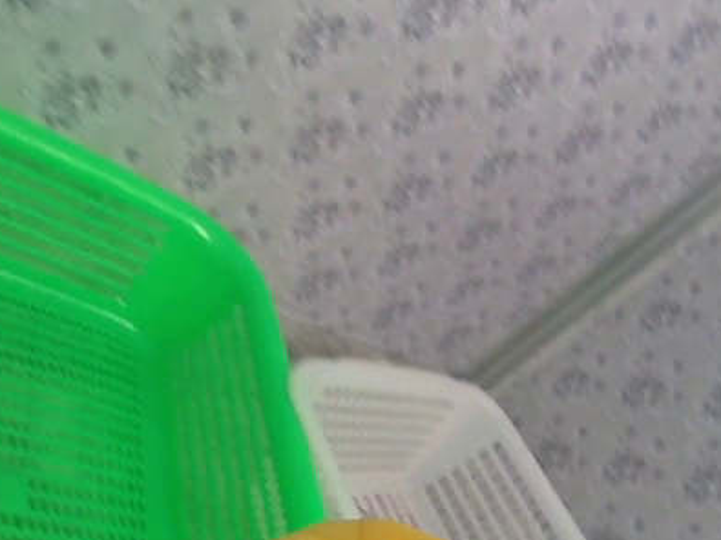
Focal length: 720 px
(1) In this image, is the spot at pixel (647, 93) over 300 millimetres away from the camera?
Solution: yep
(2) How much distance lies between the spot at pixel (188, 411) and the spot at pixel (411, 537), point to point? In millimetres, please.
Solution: roughly 396 millimetres
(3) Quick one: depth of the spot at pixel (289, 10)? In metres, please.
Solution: roughly 0.49 metres
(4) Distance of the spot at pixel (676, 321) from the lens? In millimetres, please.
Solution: roughly 788 millimetres
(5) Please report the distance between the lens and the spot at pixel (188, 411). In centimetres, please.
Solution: roughly 46 centimetres
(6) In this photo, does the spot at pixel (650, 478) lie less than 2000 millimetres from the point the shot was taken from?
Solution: yep
